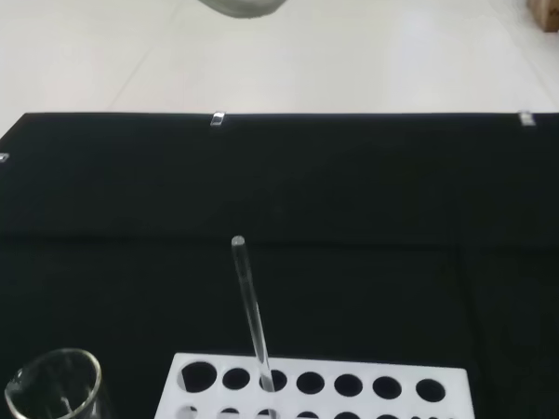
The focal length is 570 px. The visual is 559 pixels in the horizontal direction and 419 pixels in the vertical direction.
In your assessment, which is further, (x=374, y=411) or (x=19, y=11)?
(x=19, y=11)

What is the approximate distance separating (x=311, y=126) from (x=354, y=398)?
0.573m

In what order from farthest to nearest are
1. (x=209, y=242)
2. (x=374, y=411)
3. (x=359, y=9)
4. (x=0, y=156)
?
(x=359, y=9)
(x=0, y=156)
(x=209, y=242)
(x=374, y=411)

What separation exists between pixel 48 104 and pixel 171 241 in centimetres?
198.3

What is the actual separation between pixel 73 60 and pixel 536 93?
214.0cm

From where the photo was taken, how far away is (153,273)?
65.8cm

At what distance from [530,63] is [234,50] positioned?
1.419 meters

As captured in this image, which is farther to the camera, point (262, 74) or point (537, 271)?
point (262, 74)

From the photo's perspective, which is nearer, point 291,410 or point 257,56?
point 291,410

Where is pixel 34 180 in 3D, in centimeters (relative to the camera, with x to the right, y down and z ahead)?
(-34.8, -4.2, 81.9)

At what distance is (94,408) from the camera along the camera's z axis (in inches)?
16.85

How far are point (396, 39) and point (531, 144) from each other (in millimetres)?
2252

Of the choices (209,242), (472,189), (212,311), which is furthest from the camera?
(472,189)

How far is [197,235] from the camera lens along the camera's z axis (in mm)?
708

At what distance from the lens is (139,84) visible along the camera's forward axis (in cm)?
257.4

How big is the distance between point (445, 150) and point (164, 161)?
417 mm

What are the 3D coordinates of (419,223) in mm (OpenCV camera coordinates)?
(176, 18, 711)

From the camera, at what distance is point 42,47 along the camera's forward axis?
2930 mm

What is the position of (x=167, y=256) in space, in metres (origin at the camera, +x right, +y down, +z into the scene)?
(-0.133, 0.056, 0.679)

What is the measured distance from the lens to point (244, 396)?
0.421 metres

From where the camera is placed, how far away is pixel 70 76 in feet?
8.685

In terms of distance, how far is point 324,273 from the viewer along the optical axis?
646mm

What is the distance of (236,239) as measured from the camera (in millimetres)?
324
